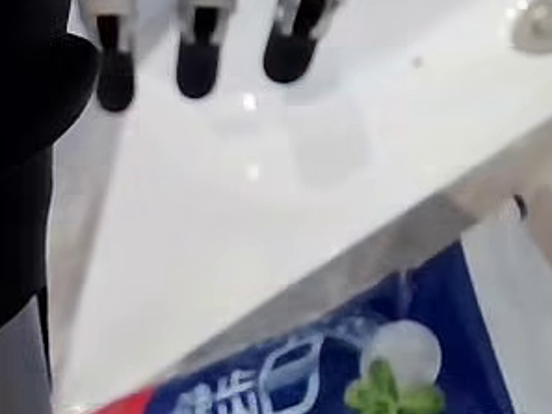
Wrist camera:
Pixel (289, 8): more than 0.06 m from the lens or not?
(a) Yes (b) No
a
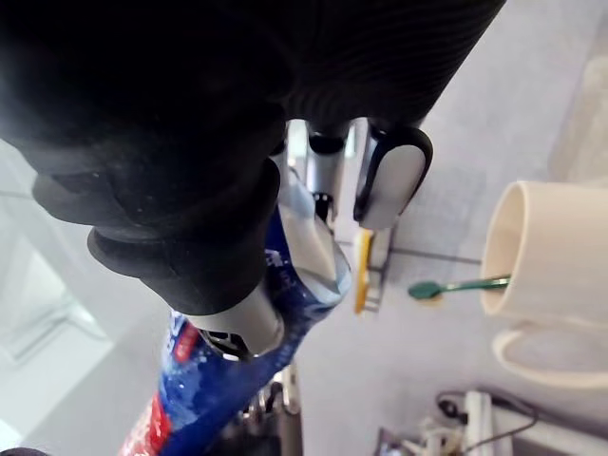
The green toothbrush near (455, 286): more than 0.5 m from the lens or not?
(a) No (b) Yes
a
